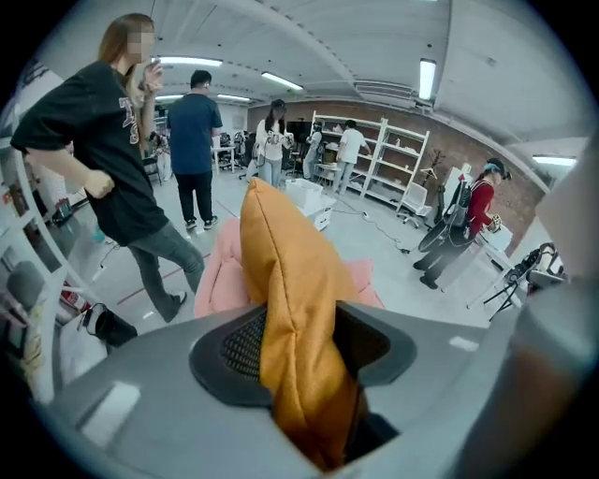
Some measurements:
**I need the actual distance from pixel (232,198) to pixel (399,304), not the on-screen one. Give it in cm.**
It's about 289.0 centimetres.

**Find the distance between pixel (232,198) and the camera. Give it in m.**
About 2.392 metres from the camera.

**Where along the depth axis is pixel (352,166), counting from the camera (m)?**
Approximately 2.933 metres.

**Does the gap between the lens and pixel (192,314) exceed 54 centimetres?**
yes

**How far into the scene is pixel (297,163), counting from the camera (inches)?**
154.9 inches or so.

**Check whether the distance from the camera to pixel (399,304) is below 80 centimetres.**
no

